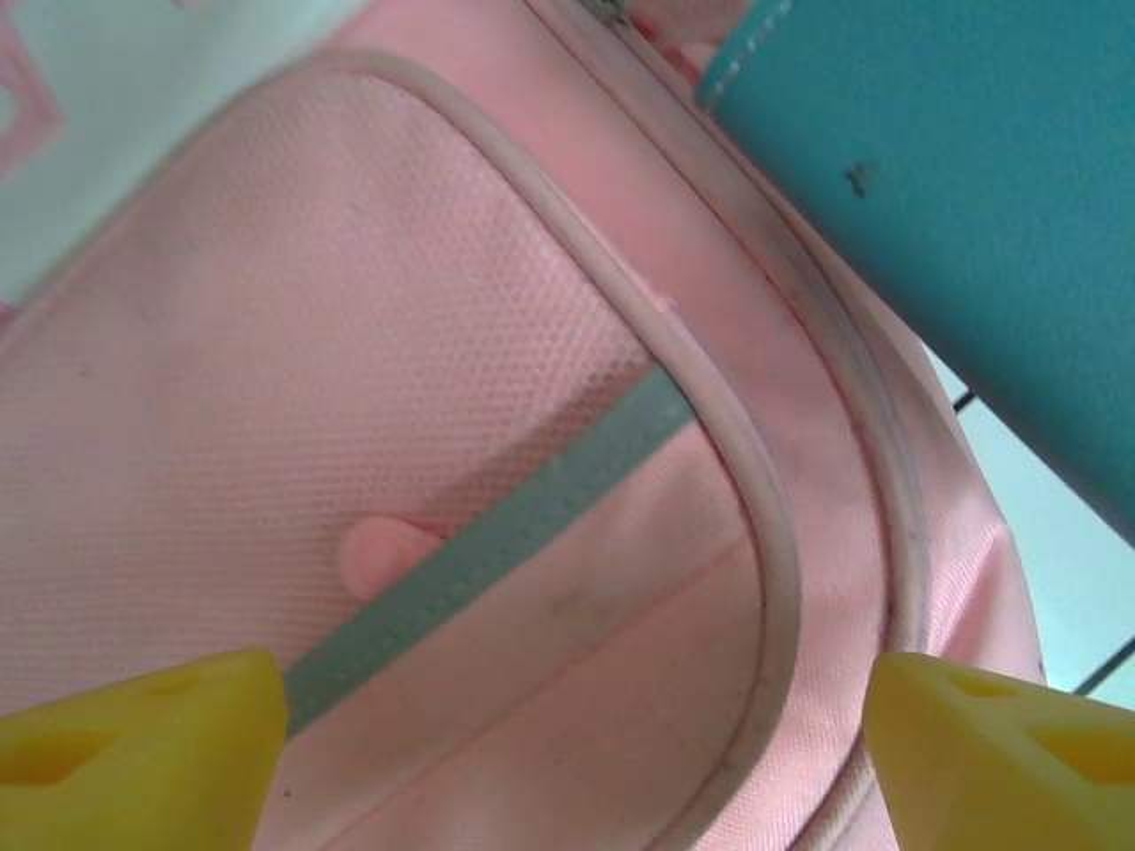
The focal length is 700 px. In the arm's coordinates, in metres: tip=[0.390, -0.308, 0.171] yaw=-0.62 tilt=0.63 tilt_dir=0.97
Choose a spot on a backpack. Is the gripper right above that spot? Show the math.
Backpack: at (458, 390)
Going straight down, the gripper lands at: (575, 669)
Gap right in the picture ≈ -0.019 m
Gap up in the picture ≈ 0.043 m
Picture right, in the arm's axes = (cos(yaw), sin(yaw)) = (cos(-0.62), sin(-0.62)) = (0.814, -0.581)
Picture up, in the arm's axes = (-sin(yaw), cos(yaw)) = (0.581, 0.814)
Move = gap right · picture right + gap up · picture up = -0.019 · (0.814, -0.581) + 0.043 · (0.581, 0.814) = (0.010, 0.046) m
Target = tip + move = (0.390, -0.308) + (0.010, 0.046) = (0.400, -0.262) m
Length of the move = √(0.010² + 0.046²) = 0.047 m
Lined up (within 0.02 m)? 0.047 ≥ 0.02, so no
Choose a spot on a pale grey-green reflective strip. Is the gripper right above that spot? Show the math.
Pale grey-green reflective strip: at (550, 500)
Going straight down, the gripper lands at: (575, 669)
Gap right in the picture ≈ -0.004 m
Gap up in the picture ≈ 0.026 m
Picture right, in the arm's axes = (cos(yaw), sin(yaw)) = (cos(-0.62), sin(-0.62)) = (0.814, -0.581)
Picture up, in the arm's axes = (-sin(yaw), cos(yaw)) = (0.581, 0.814)
Move = gap right · picture right + gap up · picture up = -0.004 · (0.814, -0.581) + 0.026 · (0.581, 0.814) = (0.012, 0.023) m
Target = tip + move = (0.390, -0.308) + (0.012, 0.023) = (0.402, -0.285) m
Length of the move = √(0.012² + 0.023²) = 0.026 m
Lined up (within 0.02 m)? 0.026 ≥ 0.02, so no
